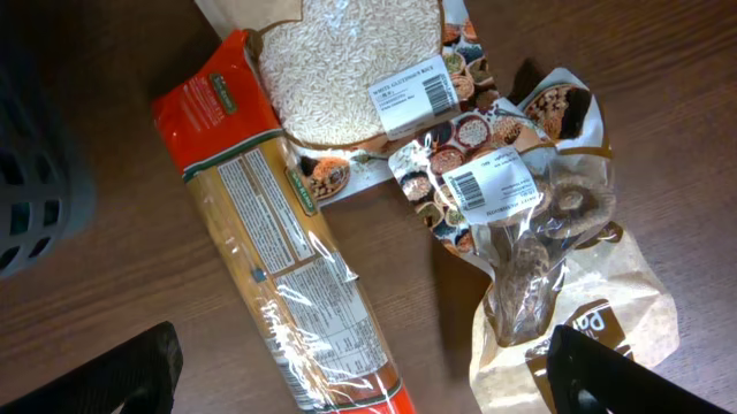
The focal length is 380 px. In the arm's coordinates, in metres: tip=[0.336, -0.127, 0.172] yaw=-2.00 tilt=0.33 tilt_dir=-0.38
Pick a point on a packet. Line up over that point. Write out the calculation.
Packet: pixel (236, 161)
Spot straight below the gripper: (371, 228)
Error right in the picture ≈ -0.080 m
Error up in the picture ≈ 0.047 m
Picture right, in the arm's axes = (cos(yaw), sin(yaw)) = (cos(-2.00), sin(-2.00)) = (-0.416, -0.909)
Picture up, in the arm's axes = (-sin(yaw), cos(yaw)) = (0.909, -0.416)
Move = error right × picture right + error up × picture up = -0.080 × (-0.416, -0.909) + 0.047 × (0.909, -0.416) = (0.076, 0.053) m
Target = tip + move = (0.336, -0.127) + (0.076, 0.053) = (0.412, -0.074) m
Length of the move = √(0.076² + 0.053²) = 0.093 m
Lined up already (within 0.02 m)? 0.093 ≥ 0.02, so no
